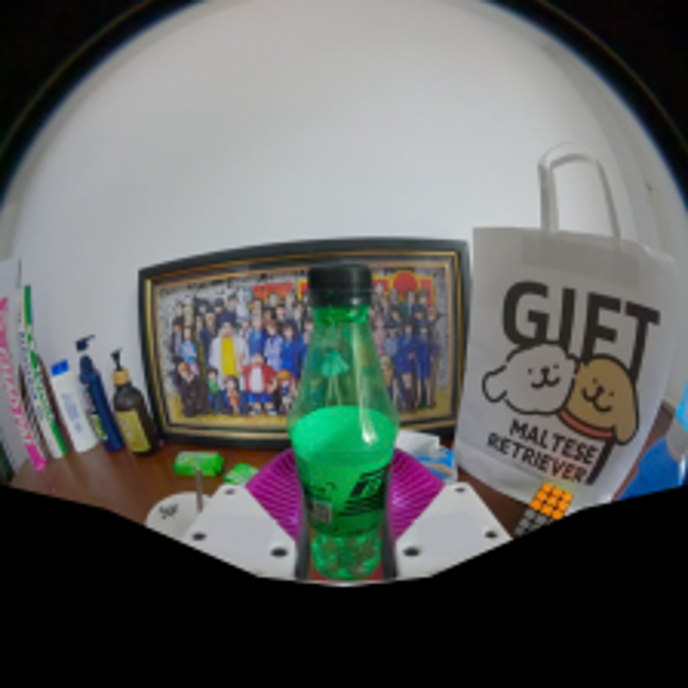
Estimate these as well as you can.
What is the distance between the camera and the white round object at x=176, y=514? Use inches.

7.9

